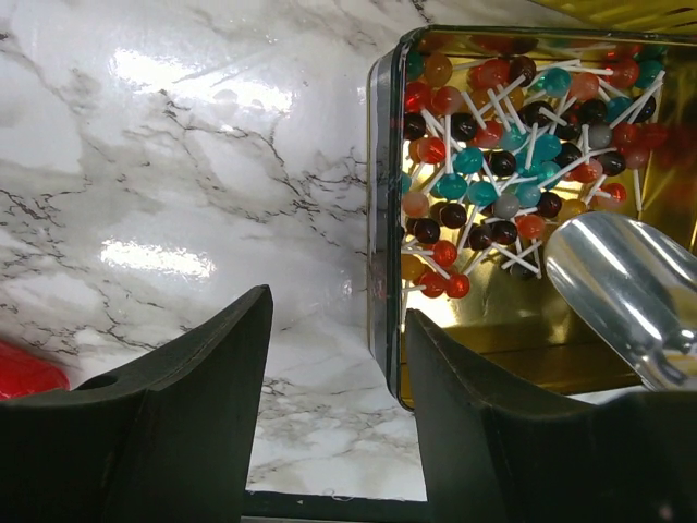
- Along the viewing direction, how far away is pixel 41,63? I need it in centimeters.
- Looks like 18.6 centimeters.
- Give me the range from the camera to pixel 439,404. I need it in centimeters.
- 9.5 centimeters or so.
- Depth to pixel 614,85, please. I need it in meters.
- I'd say 0.226 meters.
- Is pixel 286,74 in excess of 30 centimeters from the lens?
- No
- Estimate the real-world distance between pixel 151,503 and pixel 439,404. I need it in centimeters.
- Around 5.9 centimeters, point to point.
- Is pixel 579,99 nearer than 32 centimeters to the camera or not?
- Yes
